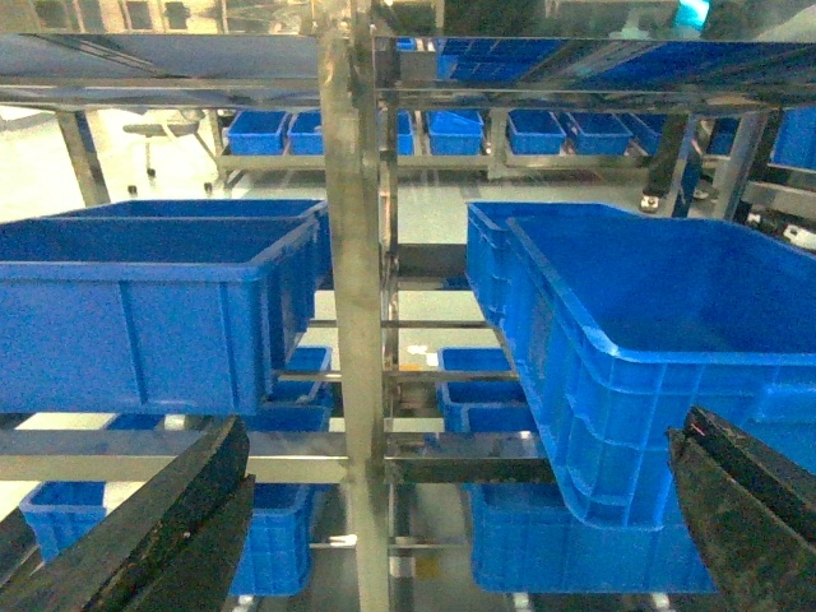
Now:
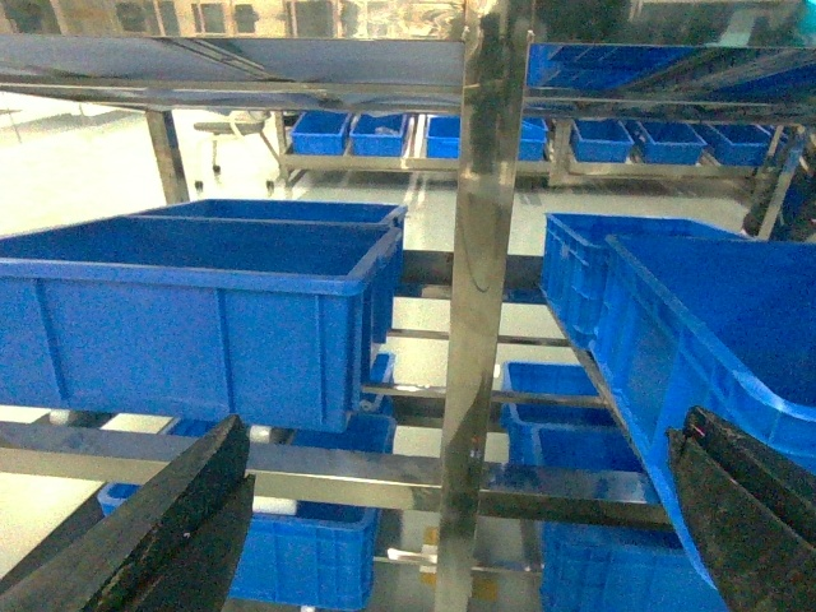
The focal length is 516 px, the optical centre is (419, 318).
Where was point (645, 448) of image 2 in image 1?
[539, 409]
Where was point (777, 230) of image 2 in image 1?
[678, 208]
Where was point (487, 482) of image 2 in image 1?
[392, 450]
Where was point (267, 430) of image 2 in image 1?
[181, 417]
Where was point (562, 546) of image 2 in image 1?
[484, 512]
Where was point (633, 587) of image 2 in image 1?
[552, 545]
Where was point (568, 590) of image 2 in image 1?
[493, 555]
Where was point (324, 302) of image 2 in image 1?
[227, 290]
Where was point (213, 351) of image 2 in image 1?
[120, 343]
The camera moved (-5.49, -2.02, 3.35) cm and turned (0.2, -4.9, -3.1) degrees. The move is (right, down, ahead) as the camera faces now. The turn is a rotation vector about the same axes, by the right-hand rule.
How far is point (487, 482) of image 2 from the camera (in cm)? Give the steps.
Same point in image 1: (392, 450)
Lens distortion: small
With the camera's turn undone = (392, 450) rotated by (-0.2, 4.9, 3.1) degrees = (429, 451)
Shift in x = 429 - 487 = -58 px
Pixels from centre = 429 - 419 = 10 px
Depth = (focal length * move right - pixels from centre * move ahead) / shift = (516 * (-5.49) - 10 * 3.35) / (-58) = (-2832.84 - 33.5) / (-58) = -2866.34 / (-58) = 49.4 cm
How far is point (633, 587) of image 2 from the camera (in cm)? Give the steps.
Same point in image 1: (552, 545)
Lens distortion: small
With the camera's turn undone = (552, 545) rotated by (-0.2, 4.9, 3.1) degrees = (587, 561)
Shift in x = 587 - 633 = -46 px
Pixels from centre = 587 - 419 = 168 px
Depth = (focal length * move right - pixels from centre * move ahead) / shift = (516 * (-5.49) - 168 * 3.35) / (-46) = (-2832.84 - 562.8) / (-46) = -3395.64 / (-46) = 73.8 cm
